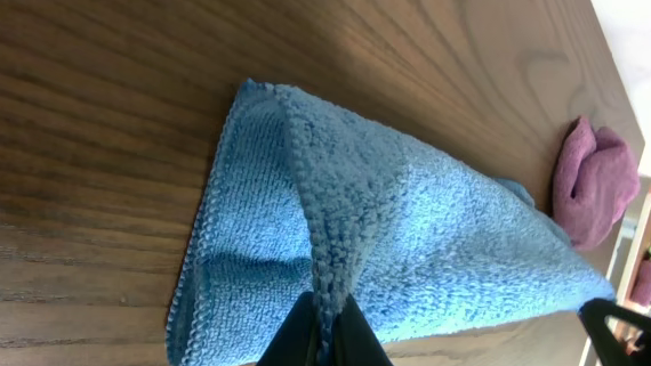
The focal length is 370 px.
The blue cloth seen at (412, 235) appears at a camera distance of 0.14 m.
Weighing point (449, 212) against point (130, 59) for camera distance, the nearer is point (130, 59).
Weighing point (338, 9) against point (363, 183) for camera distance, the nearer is point (363, 183).
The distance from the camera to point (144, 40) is 0.10 m.
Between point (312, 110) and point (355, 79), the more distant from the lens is point (355, 79).
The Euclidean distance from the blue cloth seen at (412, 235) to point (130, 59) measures 0.11 m.
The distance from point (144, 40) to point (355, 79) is 0.09 m.
